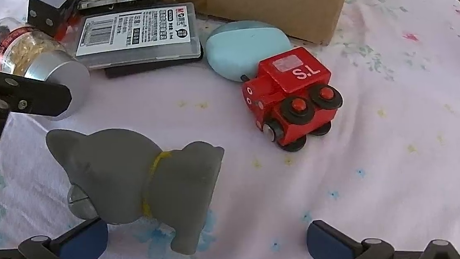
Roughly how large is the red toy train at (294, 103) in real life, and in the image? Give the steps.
True span: about 5.0 cm
Opposite edges: (273, 56), (309, 134)
Span in the image = sqrt((309 - 273)^2 + (134 - 56)^2) = 86 px
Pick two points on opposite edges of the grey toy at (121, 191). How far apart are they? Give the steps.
True span: about 4.0 cm
Opposite edges: (113, 223), (138, 133)
Span in the image = sqrt((138 - 113)^2 + (223 - 133)^2) = 93 px
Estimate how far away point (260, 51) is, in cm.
18.4
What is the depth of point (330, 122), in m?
0.18
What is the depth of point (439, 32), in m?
0.25
